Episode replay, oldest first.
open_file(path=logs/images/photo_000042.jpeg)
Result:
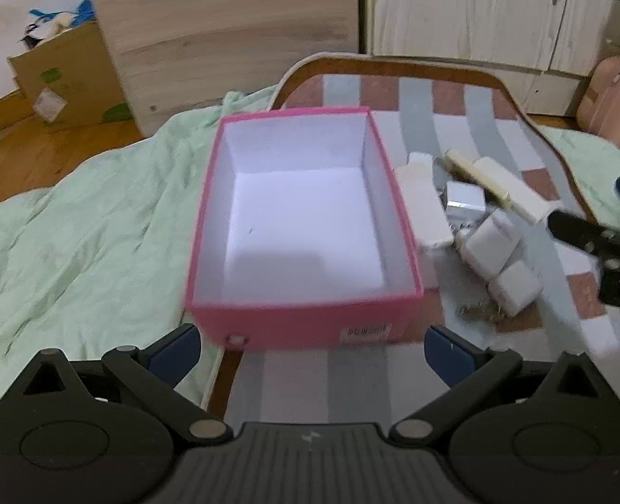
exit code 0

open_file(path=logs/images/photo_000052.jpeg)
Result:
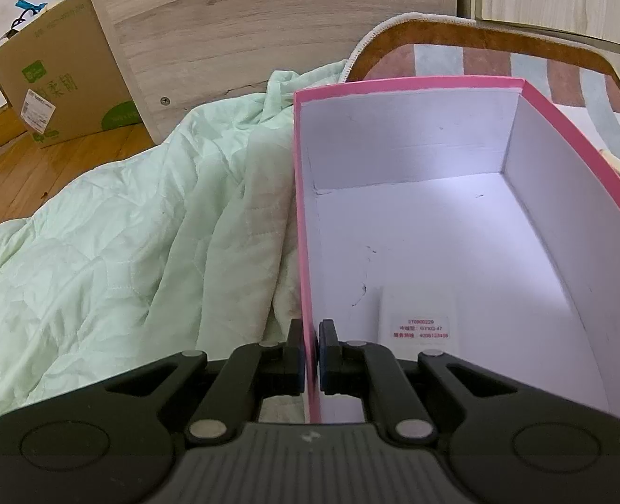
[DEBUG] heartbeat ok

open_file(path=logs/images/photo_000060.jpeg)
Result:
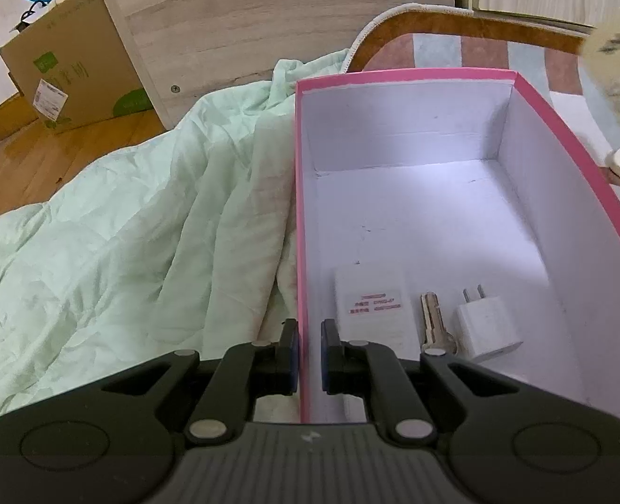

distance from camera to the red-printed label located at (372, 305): 0.245 m
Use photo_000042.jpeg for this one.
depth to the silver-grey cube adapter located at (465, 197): 0.444 m
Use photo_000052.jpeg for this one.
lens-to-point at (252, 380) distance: 0.081 m
